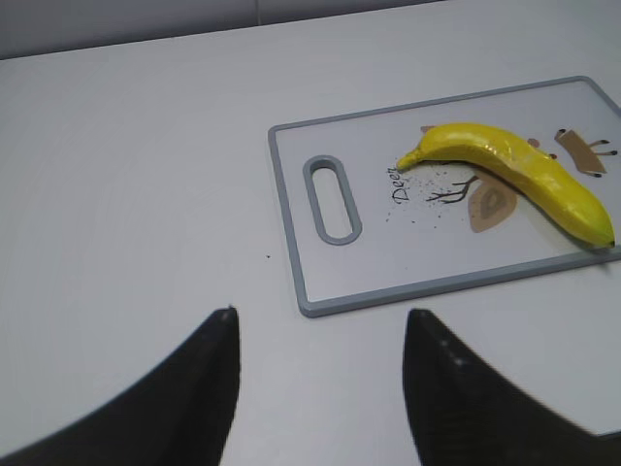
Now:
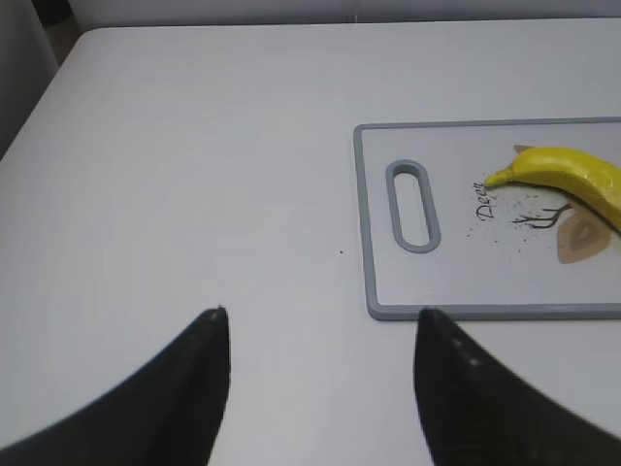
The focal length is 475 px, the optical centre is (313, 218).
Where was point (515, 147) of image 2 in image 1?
[422, 128]
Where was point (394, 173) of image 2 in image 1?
[311, 170]
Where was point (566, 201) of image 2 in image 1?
[473, 173]
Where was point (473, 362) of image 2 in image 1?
on the gripper
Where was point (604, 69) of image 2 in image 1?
[497, 41]
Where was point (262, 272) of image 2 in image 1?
[190, 290]
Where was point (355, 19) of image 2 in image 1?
[258, 22]
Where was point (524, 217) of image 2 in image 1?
[436, 195]
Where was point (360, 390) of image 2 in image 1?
[300, 390]
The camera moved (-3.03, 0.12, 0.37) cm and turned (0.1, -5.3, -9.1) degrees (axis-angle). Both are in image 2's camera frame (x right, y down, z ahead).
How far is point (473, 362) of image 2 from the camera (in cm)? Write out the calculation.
In image 1: it moves with the camera, so can't triangulate
Estimated depth ~ 9.0 cm
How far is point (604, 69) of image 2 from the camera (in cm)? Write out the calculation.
In image 1: (497, 41)
Lens distortion: small
Corrected for the turn = (497, 41) rotated by (-0.1, 5.3, 9.1) degrees = (577, 70)
Shift in x = 577 - 604 = -27 px
Pixels from centre = 577 - 313 = 264 px
Depth = (focal length * move right - pixels from centre * move ahead) / shift = (475 * (-3.03) - 264 * 0.37) / (-27) = (-1439.25 - 97.68) / (-27) = -1536.93 / (-27) = 56.9 cm
